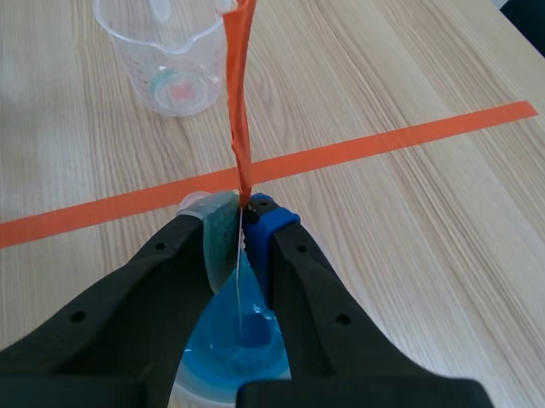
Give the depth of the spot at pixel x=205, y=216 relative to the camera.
about 104 mm
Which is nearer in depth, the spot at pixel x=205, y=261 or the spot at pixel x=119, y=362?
the spot at pixel x=119, y=362
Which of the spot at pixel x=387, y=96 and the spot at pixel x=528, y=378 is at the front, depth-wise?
the spot at pixel x=528, y=378
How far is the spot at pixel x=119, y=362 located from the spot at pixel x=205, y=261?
about 41 mm
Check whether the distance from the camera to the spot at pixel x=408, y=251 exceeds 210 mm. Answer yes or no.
yes
